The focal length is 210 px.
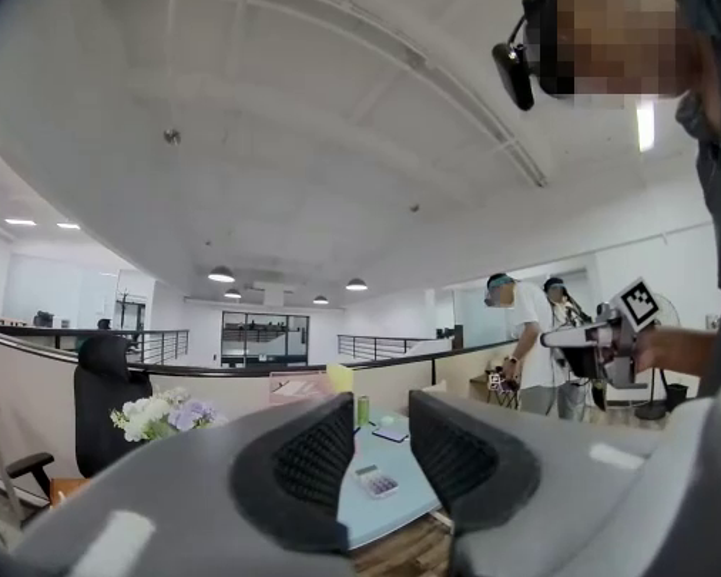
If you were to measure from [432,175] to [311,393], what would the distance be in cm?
342.9

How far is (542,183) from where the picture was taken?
258.3 centimetres

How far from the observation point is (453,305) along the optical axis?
5850 mm

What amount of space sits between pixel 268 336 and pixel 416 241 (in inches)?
218.14

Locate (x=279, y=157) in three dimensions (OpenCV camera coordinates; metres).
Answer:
(-1.205, -1.920, 2.787)

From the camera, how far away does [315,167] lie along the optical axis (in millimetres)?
3021

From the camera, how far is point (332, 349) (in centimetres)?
731.6

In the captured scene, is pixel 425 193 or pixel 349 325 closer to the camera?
pixel 425 193

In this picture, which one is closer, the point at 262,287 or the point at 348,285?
the point at 348,285

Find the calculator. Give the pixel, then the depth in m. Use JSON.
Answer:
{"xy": [376, 482], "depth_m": 0.505}

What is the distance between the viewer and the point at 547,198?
2.599 metres

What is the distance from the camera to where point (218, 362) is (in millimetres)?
6219

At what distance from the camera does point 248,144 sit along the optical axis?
249.1 cm

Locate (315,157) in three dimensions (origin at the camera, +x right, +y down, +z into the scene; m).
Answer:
(-0.677, -1.915, 2.834)

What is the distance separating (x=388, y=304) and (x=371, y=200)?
3.211m

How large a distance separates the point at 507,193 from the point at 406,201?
6.208 feet

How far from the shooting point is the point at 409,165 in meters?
2.896
